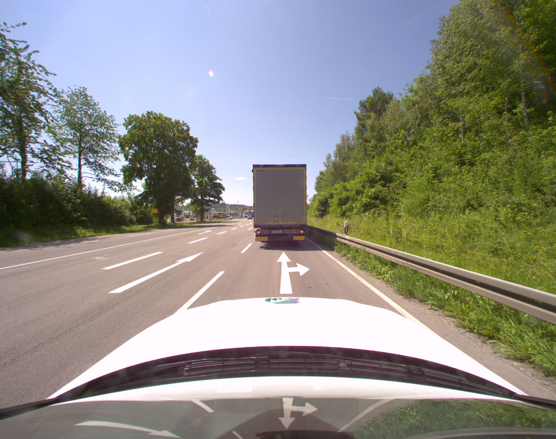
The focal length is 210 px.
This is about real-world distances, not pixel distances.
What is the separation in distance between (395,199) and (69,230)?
2846 cm

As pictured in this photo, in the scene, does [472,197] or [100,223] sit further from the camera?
[100,223]

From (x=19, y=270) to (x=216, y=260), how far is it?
219 inches

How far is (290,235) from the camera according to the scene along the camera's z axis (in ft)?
35.6

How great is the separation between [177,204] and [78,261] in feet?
165

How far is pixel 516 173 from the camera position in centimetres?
700

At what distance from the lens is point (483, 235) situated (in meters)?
5.99

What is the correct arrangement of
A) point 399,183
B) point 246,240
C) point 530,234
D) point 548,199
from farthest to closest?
1. point 399,183
2. point 246,240
3. point 548,199
4. point 530,234

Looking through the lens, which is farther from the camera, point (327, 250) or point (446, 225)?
point (327, 250)

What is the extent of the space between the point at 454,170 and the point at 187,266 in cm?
1219

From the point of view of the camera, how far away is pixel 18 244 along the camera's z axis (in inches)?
529

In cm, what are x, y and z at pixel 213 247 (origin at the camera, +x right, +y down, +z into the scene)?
(-328, 140, 1088)

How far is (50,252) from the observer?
380 inches

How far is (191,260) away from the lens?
7.54 metres

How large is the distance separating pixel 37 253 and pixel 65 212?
16.2m

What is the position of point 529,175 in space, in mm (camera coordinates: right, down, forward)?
(8072, -1409, 6773)

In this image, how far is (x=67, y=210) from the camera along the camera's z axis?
21.3 metres

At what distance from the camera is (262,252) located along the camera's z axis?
9092mm

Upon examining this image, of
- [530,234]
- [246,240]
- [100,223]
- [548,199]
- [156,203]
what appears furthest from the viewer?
[156,203]

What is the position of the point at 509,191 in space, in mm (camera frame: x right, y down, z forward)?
(8256, -985, 7556)

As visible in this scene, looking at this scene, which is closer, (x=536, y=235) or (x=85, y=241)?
(x=536, y=235)

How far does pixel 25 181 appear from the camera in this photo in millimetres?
20223

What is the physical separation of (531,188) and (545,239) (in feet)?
8.18
